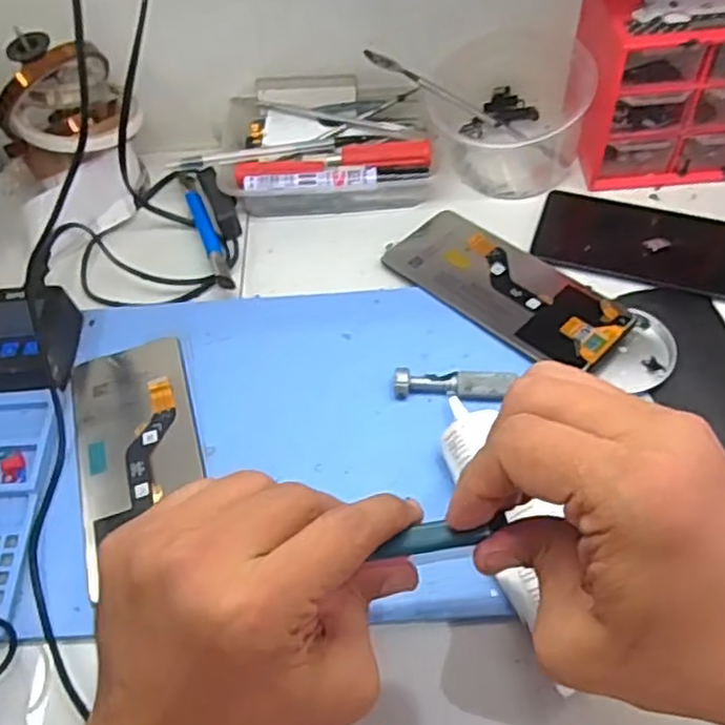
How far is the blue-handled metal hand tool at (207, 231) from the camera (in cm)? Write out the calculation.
Edges: (183, 174), (230, 289)
True span across the line of sight ~ 9.1 cm
Apparent span = sqrt((230 - 183)**2 + (289 - 174)**2) = 124 px
Focal length ~ 720 px
Depth = focal length * true span / apparent span = 720 * 9.1 / 124 = 52.8 cm
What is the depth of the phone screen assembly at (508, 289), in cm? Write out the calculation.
Edges: (407, 236), (610, 352)
True span across the line of sight ~ 15.8 cm
Apparent span = sqrt((610 - 407)**2 + (352 - 236)**2) = 234 px
Depth = focal length * true span / apparent span = 720 * 15.8 / 234 = 48.6 cm
